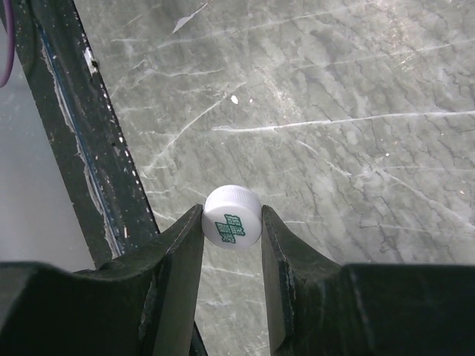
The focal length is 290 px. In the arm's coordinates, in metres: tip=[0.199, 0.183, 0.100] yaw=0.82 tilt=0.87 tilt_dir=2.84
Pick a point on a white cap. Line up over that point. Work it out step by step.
White cap: at (231, 219)
Where the gripper would land: (232, 212)
Offset right in the image ≈ 0.007 m
Offset up in the image ≈ 0.001 m
Image right, in the arm's axes = (cos(yaw), sin(yaw)) = (cos(0.82), sin(0.82)) = (0.682, 0.731)
Image up, in the arm's axes = (-sin(yaw), cos(yaw)) = (-0.731, 0.682)
Move = offset right × image right + offset up × image up = 0.007 × (0.682, 0.731) + 0.001 × (-0.731, 0.682) = (0.004, 0.006) m
Goal = tip + move = (0.199, 0.183) + (0.004, 0.006) = (0.203, 0.189) m
Distance to move = √(0.004² + 0.006²) = 0.007 m
Lined up before moving (within 0.02 m)? 0.007 < 0.02, so yes
